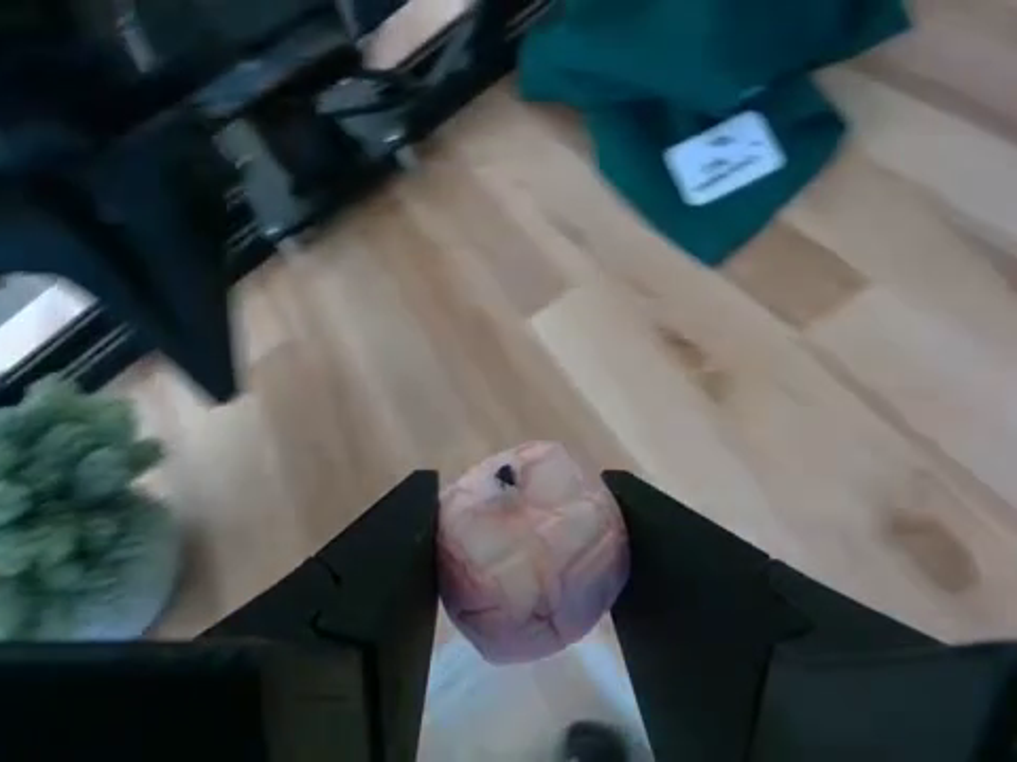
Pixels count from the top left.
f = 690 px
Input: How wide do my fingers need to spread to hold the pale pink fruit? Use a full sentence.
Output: The real-world width of the pale pink fruit is close to 1.1 inches.
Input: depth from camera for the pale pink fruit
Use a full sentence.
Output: Along the camera's viewing axis, the pale pink fruit is 3.5 inches out.
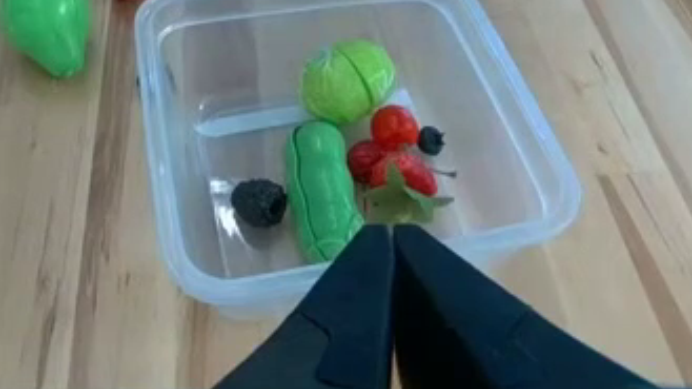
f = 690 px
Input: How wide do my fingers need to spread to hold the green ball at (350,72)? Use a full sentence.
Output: The real-world width of the green ball at (350,72) is close to 2.0 inches.
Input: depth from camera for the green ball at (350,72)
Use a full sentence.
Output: Along the camera's viewing axis, the green ball at (350,72) is 14.0 inches out.
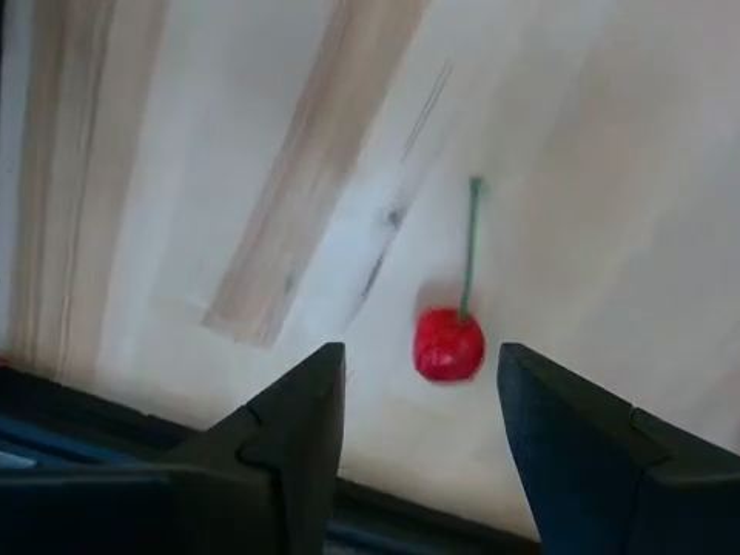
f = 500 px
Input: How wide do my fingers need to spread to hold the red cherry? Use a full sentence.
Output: The real-world width of the red cherry is close to 0.8 inches.
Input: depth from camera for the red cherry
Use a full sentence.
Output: Along the camera's viewing axis, the red cherry is 5.9 inches out.
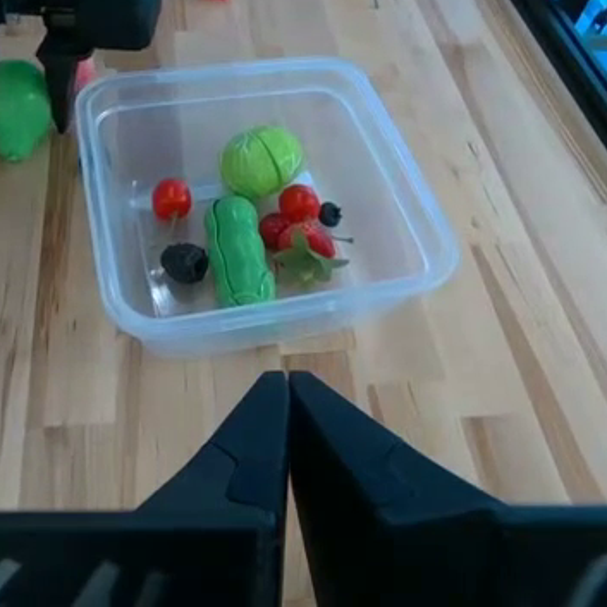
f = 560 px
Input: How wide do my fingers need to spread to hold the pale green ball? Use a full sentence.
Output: The real-world width of the pale green ball is close to 2.0 inches.
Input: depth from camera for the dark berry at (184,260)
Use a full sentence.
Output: Along the camera's viewing axis, the dark berry at (184,260) is 12.5 inches out.
